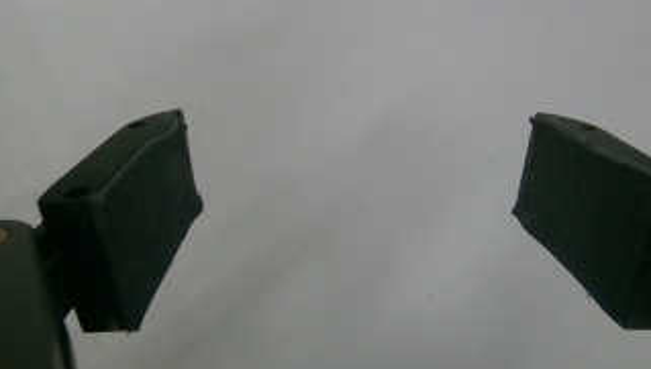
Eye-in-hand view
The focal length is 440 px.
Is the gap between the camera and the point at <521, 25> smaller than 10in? yes
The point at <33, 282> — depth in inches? Approximately 2.5in.
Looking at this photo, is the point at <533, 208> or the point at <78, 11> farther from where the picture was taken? Looks like the point at <78, 11>.
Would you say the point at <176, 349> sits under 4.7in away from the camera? no
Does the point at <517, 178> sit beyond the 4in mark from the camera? yes
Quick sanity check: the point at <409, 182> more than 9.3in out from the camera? no
